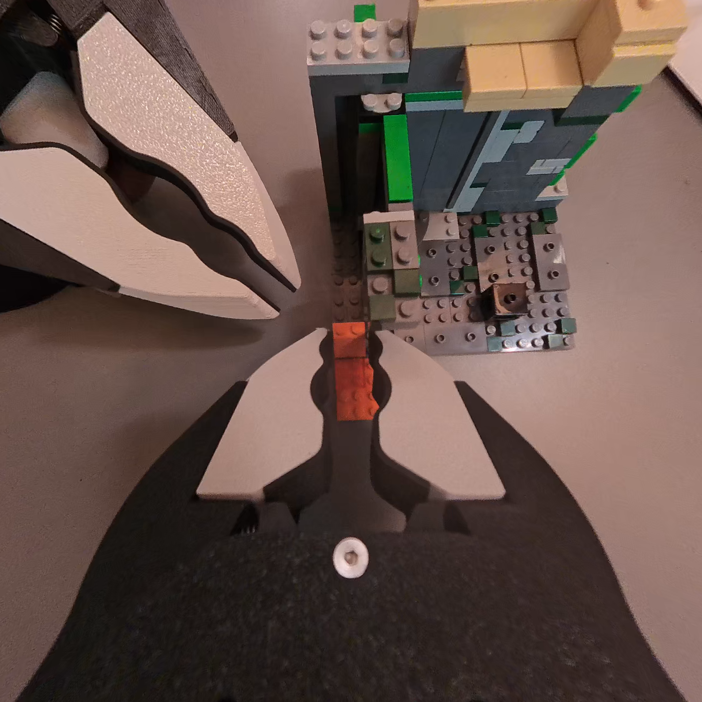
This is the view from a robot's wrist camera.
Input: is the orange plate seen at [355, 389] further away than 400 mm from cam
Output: no
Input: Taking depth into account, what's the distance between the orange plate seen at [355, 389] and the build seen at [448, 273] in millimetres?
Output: My estimate is 82 mm.
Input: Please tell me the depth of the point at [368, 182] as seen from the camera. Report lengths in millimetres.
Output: 131 mm.
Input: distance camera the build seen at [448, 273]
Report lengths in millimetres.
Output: 163 mm.
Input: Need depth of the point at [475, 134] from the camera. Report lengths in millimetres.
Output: Approximately 117 mm.
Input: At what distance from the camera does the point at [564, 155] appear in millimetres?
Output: The point at [564, 155] sits about 126 mm away.
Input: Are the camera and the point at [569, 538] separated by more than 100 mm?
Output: no
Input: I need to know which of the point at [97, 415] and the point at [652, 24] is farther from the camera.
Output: The point at [97, 415] lies farther out.
